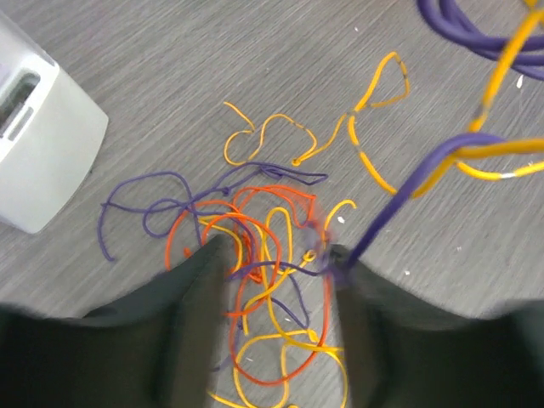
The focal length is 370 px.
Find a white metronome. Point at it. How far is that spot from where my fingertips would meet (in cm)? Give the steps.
Where the fingertips would meet: pixel (277, 250), depth ≈ 14.9 cm
White metronome: pixel (16, 125), depth ≈ 17.9 cm
Ahead = object depth - fingertip depth = 17.9 - 14.9 = 3.0 cm
Right of the fingertips ≈ -12.9 cm
Down from the fingertips ≈ -5.7 cm
Distance = sqrt(ahead^2 + right^2 + down^2) = sqrt(3.0^2 + (-12.9)^2 + (-5.7)^2) = 14.4 cm
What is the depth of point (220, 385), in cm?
22.7
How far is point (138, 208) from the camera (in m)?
0.245
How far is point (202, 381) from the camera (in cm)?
10.5
